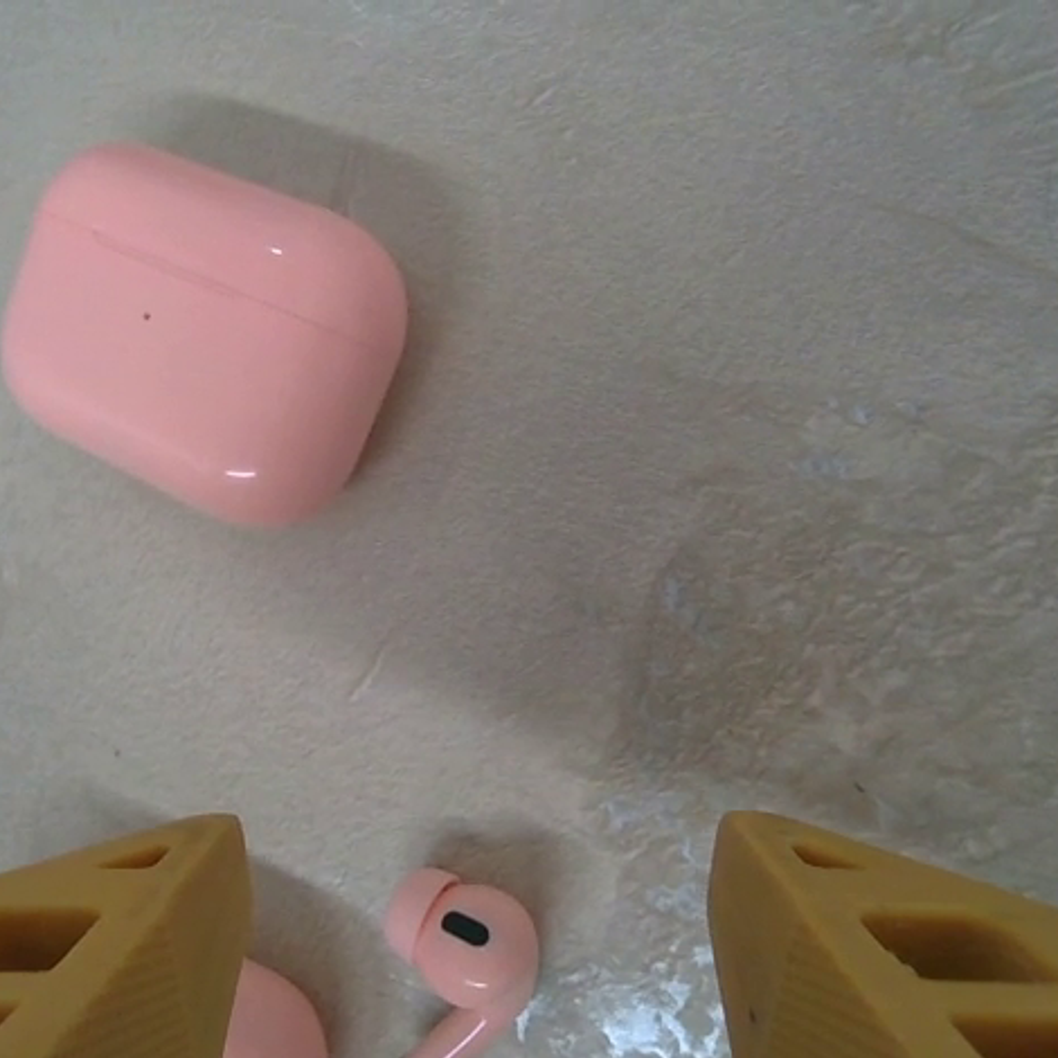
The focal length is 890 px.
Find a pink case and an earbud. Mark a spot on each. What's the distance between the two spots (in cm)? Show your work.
Pink case: pixel (205, 325), depth: about 11.6 cm
Earbud: pixel (471, 939), depth: about 11.4 cm
Gap across the image: about 8.7 cm
Depth gap = 11.6 - 11.4 = 0.2 cm
Total distance = sqrt(gap across the image^2 + depth gap^2) = sqrt(8.7^2 + 0.2^2) = 8.7 cm
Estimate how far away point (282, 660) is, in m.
0.14
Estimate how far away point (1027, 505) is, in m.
0.10
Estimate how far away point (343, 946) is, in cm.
13.3
